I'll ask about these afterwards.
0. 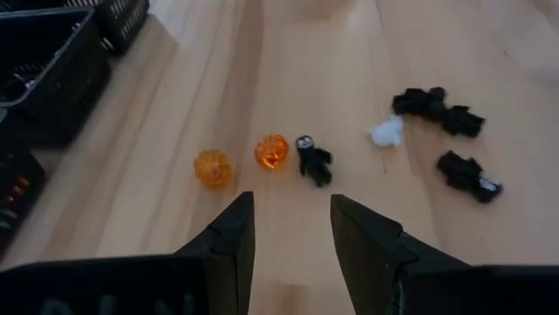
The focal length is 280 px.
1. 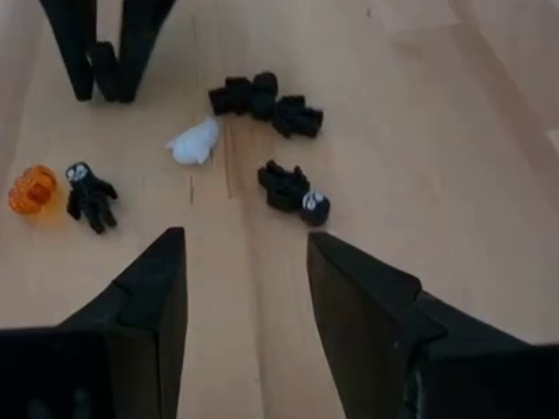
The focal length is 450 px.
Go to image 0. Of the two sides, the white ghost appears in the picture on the right.
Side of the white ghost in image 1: left.
